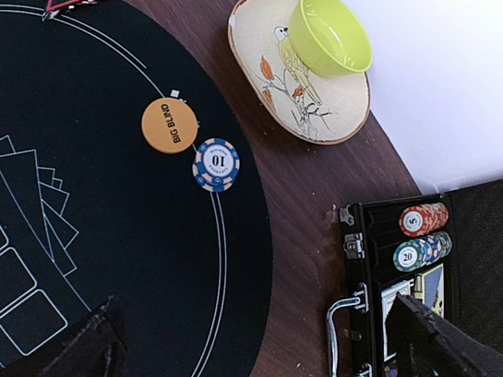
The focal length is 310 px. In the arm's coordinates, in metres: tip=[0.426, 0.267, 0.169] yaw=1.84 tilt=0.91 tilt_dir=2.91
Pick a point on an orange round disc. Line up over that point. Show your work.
Orange round disc: pixel (169, 121)
Spot straight below the gripper: (154, 286)
Error right in the image ≈ 0.002 m
Error up in the image ≈ 0.133 m
Image right, in the arm's axes = (cos(yaw), sin(yaw)) = (cos(1.84), sin(1.84)) = (-0.266, 0.964)
Image up, in the arm's axes = (-sin(yaw), cos(yaw)) = (-0.964, -0.266)
Move = error right * image right + error up * image up = 0.002 * (-0.266, 0.964) + 0.133 * (-0.964, -0.266) = (-0.129, -0.033) m
Goal = tip + move = (0.426, 0.267) + (-0.129, -0.033) = (0.297, 0.234) m
Distance to move = sqrt((-0.129)^2 + (-0.033)^2) = 0.133 m
Lined up already (within 0.02 m)? 0.133 >= 0.02, so no
